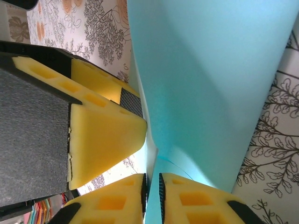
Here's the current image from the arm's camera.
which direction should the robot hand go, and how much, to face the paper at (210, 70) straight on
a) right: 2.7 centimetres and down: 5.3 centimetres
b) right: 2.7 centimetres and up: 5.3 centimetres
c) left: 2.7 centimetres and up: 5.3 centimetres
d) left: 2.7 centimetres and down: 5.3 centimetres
b
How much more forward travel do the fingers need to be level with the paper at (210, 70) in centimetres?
1.6 centimetres
